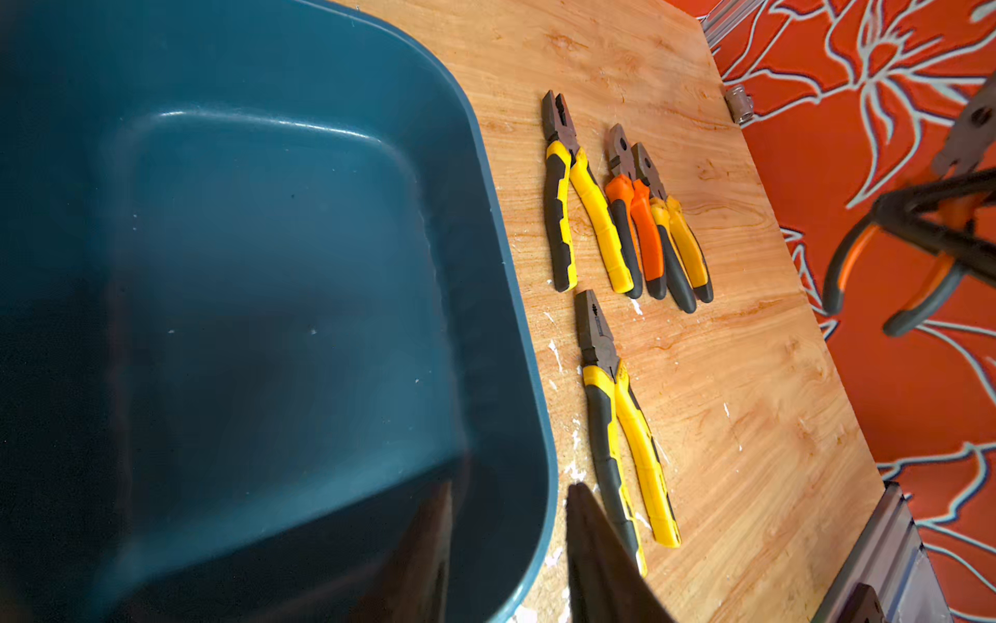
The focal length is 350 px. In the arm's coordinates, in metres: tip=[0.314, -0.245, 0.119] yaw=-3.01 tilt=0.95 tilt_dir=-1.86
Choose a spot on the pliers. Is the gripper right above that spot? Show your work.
Pliers: at (610, 394)
Spot straight below the gripper: (401, 476)
Gap right in the picture ≈ 0.138 m
Gap up in the picture ≈ 0.045 m
Picture right, in the arm's axes = (cos(yaw), sin(yaw)) = (cos(-3.01), sin(-3.01)) = (-0.991, -0.131)
Picture up, in the arm's axes = (-sin(yaw), cos(yaw)) = (0.131, -0.991)
Move = gap right · picture right + gap up · picture up = 0.138 · (-0.991, -0.131) + 0.045 · (0.131, -0.991) = (-0.131, -0.063) m
New position = tip + move = (0.314, -0.245) + (-0.131, -0.063) = (0.183, -0.308) m
Length of the move = √((-0.131)² + (-0.063)²) = 0.145 m
Lined up (within 0.02 m)? 0.145 ≥ 0.02, so no
